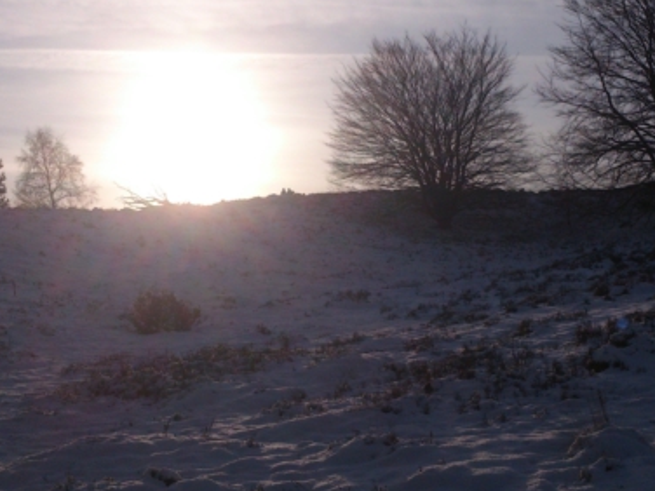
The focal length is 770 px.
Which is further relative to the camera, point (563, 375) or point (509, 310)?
point (509, 310)

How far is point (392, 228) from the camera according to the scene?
112 ft

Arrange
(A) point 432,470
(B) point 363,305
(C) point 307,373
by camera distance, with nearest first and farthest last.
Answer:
(A) point 432,470 < (C) point 307,373 < (B) point 363,305

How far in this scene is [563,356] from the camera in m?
10.6

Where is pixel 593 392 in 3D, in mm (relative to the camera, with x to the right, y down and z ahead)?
(3188, 1770, 9060)

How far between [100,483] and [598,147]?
23.4m

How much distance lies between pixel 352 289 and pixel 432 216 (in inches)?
556

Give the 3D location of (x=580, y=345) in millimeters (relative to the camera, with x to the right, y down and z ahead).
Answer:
(3675, 1455, 10957)

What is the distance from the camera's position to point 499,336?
12799 mm

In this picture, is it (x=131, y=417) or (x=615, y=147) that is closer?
(x=131, y=417)

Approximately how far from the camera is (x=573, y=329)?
12078 mm

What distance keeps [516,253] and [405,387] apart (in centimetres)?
2043

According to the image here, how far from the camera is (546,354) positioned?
1089 cm

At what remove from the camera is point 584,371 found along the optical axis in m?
9.83

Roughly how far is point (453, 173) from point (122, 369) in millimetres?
25072

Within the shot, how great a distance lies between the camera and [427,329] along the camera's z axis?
1495 centimetres

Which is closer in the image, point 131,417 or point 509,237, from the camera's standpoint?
point 131,417

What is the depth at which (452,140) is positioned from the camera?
35483 millimetres

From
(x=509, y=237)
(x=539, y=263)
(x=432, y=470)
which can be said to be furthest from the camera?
(x=509, y=237)

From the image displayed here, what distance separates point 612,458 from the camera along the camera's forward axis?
6717mm

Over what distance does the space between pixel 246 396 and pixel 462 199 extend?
26.0 m

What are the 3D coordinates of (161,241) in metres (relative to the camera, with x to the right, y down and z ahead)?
(-5.38, -0.15, 25.90)

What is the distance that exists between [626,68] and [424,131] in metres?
10.8
